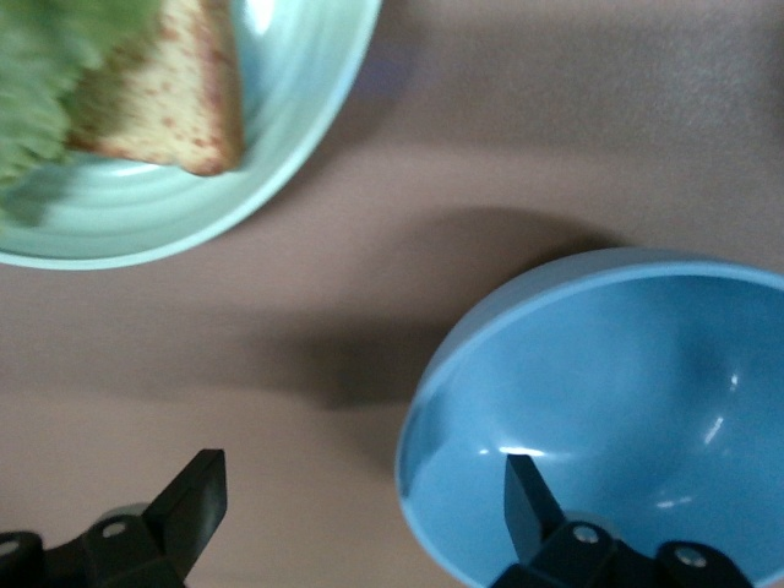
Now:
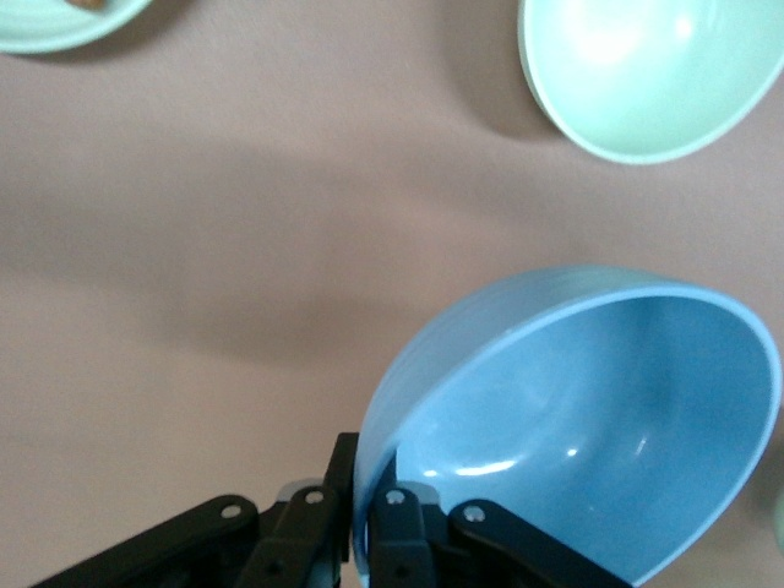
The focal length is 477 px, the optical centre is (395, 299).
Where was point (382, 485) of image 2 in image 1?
on the gripper
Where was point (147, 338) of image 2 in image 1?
[347, 536]
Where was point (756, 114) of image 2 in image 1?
out of view
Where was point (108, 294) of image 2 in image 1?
[295, 496]
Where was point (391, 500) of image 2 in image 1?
on the gripper
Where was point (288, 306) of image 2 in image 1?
hidden
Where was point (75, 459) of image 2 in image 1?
out of view
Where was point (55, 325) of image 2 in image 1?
[239, 532]
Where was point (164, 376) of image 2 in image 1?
[372, 572]
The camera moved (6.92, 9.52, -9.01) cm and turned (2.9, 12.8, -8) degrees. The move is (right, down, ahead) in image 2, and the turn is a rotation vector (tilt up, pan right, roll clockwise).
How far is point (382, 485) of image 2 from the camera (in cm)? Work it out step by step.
Same point in image 1: it moves with the camera, so can't triangulate
Depth by eye ≈ 12.4 cm
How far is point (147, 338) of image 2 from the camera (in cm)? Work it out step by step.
Same point in image 1: (347, 536)
Lens distortion: small
With the camera's turn undone = (347, 536) rotated by (-2.9, -12.8, 8) degrees = (194, 564)
Parallax in y = 564 − 338 = 226 px
Pixels from centre = 564 − 299 = 265 px
Depth = (focal length × move down − pixels from centre × move ahead) ÷ parallax = (477 × 9.52 − 265 × (-9.01)) ÷ 226 = (4541.04 − (-2387.65)) ÷ 226 = 6928.69 ÷ 226 = 30.7 cm
